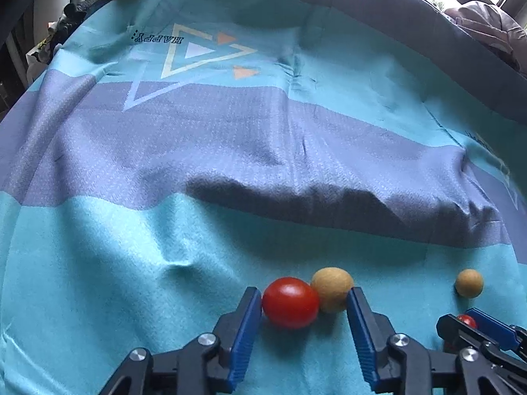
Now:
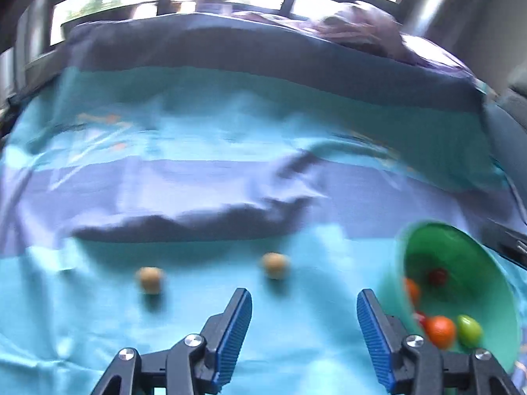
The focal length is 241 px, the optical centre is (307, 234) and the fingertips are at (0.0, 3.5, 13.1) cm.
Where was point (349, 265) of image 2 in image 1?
[522, 293]
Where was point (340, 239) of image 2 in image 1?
[516, 264]
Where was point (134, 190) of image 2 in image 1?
[289, 134]
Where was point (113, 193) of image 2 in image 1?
[254, 130]
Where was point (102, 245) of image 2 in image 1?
[249, 220]
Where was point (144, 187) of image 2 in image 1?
[304, 134]
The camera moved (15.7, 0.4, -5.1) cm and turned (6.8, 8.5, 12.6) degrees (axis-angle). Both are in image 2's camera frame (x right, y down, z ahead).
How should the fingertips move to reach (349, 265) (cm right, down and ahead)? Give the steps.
Match in image 1: (522, 293)
Lens distortion: too large to triangulate
Depth ≈ 23.7 cm
Right of the camera = (x - centre x) * depth / focal length = (349 - 307) * 23.7 / 241 = 4.1 cm
Down from the camera = (y - centre y) * depth / focal length = (265 - 234) * 23.7 / 241 = 3.0 cm
From the fingertips = (right, down, depth) - fingertips = (4.1, 3.0, 23.7) - (0.0, 3.5, 13.1) = (4.1, -0.5, 10.6) cm
Between the fingers? no
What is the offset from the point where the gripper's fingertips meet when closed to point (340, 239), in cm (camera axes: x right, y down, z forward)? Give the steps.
Match in image 1: (516, 264)
Lens distortion: too large to triangulate
Depth ≈ 25.5 cm
Right of the camera = (x - centre x) * depth / focal length = (340 - 307) * 25.5 / 241 = 3.5 cm
Down from the camera = (y - centre y) * depth / focal length = (239 - 234) * 25.5 / 241 = 0.5 cm
From the fingertips = (right, down, depth) - fingertips = (3.5, 0.5, 25.5) - (0.0, 3.5, 13.1) = (3.5, -3.0, 12.4) cm
Between the fingers? no
